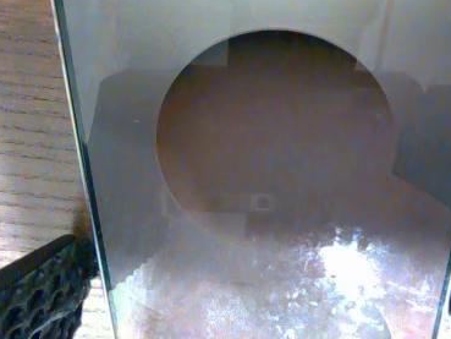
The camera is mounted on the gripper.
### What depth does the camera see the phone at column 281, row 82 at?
7.2cm.

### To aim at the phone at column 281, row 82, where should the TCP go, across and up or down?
Right: 0.3cm, up: 4.7cm.

